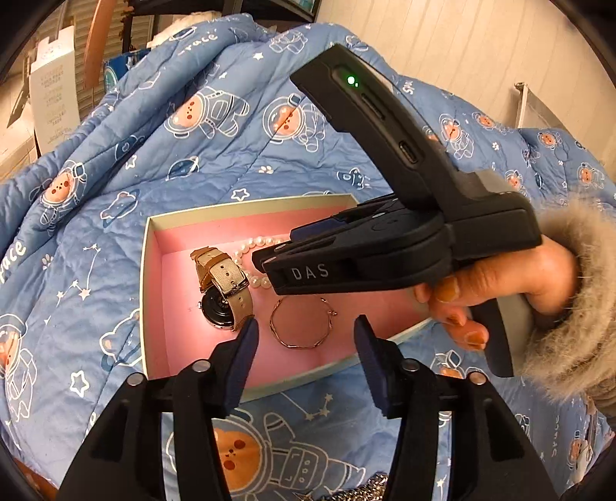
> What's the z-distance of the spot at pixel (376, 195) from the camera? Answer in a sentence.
The distance between the lens and the spot at pixel (376, 195) is 0.334 m.
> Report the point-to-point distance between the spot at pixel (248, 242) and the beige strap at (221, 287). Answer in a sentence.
The beige strap at (221, 287) lies at a distance from the spot at pixel (248, 242) of about 0.097 m.
